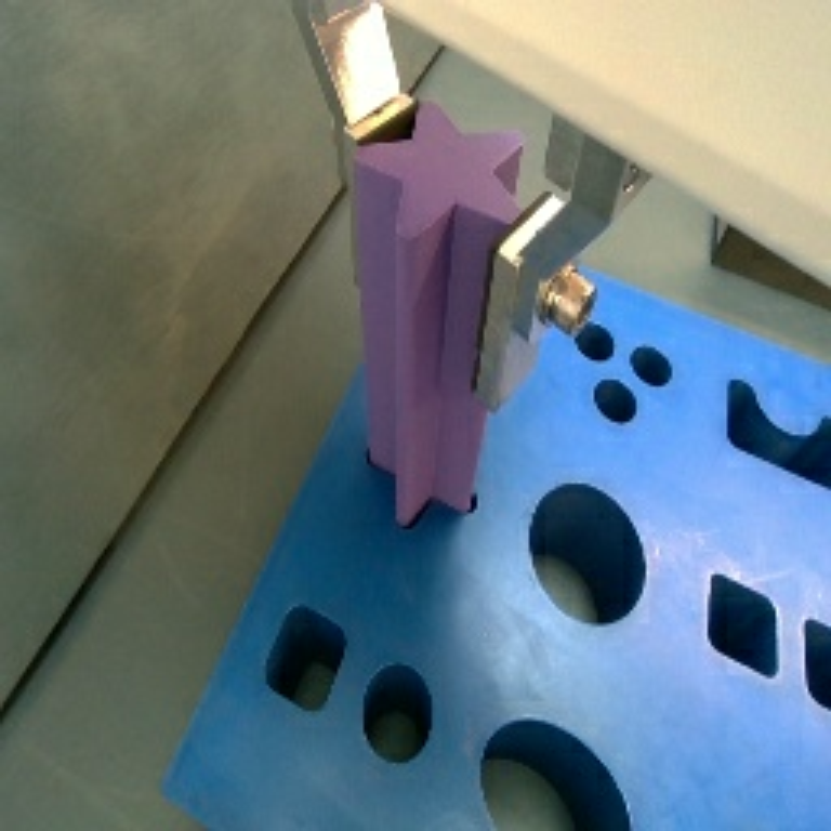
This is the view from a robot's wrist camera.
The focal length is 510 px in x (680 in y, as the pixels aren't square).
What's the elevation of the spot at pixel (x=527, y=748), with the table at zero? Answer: 4.1 centimetres
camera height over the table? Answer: 22.4 centimetres
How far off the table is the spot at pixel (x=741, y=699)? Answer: 5.9 centimetres
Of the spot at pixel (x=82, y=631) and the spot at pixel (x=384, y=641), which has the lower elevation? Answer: the spot at pixel (x=82, y=631)
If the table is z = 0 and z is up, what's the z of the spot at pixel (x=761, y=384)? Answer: 4.8 centimetres
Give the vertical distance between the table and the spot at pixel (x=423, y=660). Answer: 6.0 centimetres
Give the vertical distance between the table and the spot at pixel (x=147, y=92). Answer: 8.5 centimetres
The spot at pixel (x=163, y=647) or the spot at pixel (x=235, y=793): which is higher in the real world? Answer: the spot at pixel (x=235, y=793)
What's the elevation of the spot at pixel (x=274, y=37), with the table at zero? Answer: 7.0 centimetres
